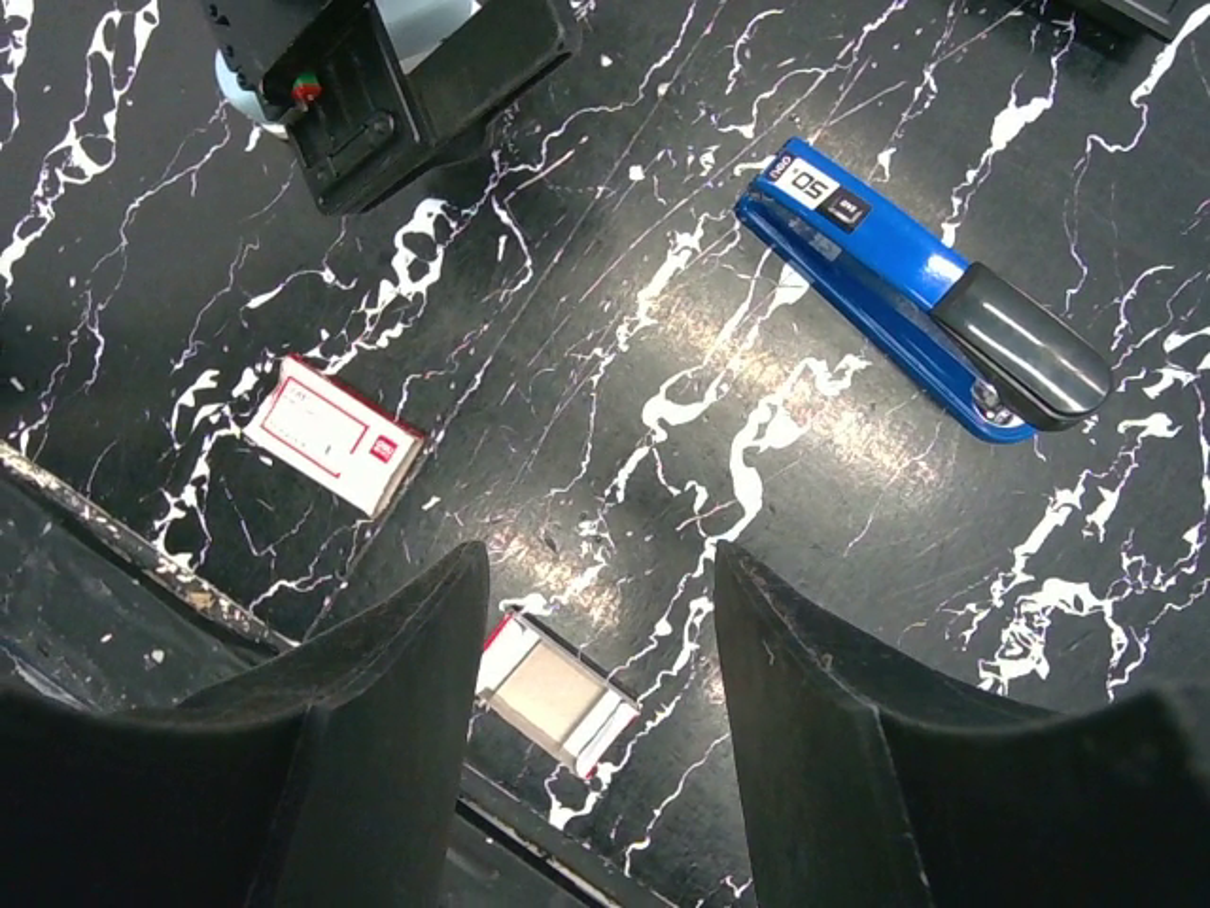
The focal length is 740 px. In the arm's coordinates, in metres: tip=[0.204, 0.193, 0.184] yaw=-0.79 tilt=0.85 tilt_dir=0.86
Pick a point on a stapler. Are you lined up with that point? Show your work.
Stapler: at (997, 360)
Going straight down, the gripper lands at: (636, 500)
Offset right in the picture ≈ 0.126 m
Offset up in the picture ≈ 0.053 m
Picture right, in the arm's axes = (cos(yaw), sin(yaw)) = (cos(-0.79), sin(-0.79)) = (0.704, -0.710)
Picture up, in the arm's axes = (-sin(yaw), cos(yaw)) = (0.710, 0.704)
Move = offset right × picture right + offset up × picture up = 0.126 × (0.704, -0.710) + 0.053 × (0.710, 0.704) = (0.126, -0.052) m
Target = tip + move = (0.204, 0.193) + (0.126, -0.052) = (0.330, 0.141) m
Length of the move = √(0.126² + (-0.052)²) = 0.136 m
Lined up (within 0.02 m)? 0.136 ≥ 0.02, so no
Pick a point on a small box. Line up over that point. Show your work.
Small box: at (337, 439)
Going straight down, the gripper lands at: (636, 500)
Offset right in the picture ≈ -0.126 m
Offset up in the picture ≈ 0.025 m
Picture right, in the arm's axes = (cos(yaw), sin(yaw)) = (cos(-0.79), sin(-0.79)) = (0.704, -0.710)
Picture up, in the arm's axes = (-sin(yaw), cos(yaw)) = (0.710, 0.704)
Move = offset right × picture right + offset up × picture up = -0.126 × (0.704, -0.710) + 0.025 × (0.710, 0.704) = (-0.071, 0.107) m
Target = tip + move = (0.204, 0.193) + (-0.071, 0.107) = (0.133, 0.300) m
Length of the move = √((-0.071)² + 0.107²) = 0.128 m
Lined up already (within 0.02 m)? 0.128 ≥ 0.02, so no
